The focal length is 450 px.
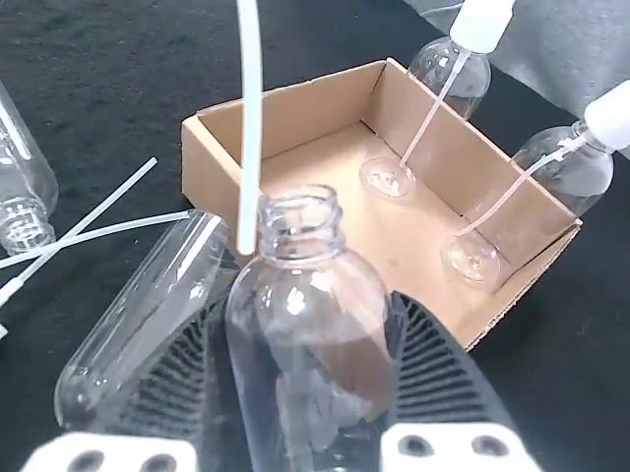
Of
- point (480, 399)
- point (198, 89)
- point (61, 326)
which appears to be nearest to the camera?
point (480, 399)

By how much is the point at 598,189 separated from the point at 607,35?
0.808 feet

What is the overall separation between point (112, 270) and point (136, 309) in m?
0.04

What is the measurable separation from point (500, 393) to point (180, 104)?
0.24m

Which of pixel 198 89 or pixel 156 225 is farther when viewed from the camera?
pixel 198 89

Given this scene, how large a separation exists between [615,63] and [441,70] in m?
0.25

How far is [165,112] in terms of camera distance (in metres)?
0.26

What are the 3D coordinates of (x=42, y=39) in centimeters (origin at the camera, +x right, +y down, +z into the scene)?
(-16.0, -11.5, 26.9)

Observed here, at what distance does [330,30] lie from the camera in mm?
360

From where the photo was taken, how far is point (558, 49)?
384 mm

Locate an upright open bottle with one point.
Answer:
(300, 221)

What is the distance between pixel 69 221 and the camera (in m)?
0.21

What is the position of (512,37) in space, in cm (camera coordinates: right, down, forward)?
(18.1, -17.2, 40.0)

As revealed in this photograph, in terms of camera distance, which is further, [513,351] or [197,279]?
[513,351]

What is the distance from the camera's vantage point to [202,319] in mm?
109

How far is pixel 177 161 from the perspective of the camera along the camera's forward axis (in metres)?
0.24

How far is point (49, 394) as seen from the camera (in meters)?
0.17

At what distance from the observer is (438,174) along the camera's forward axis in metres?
0.28
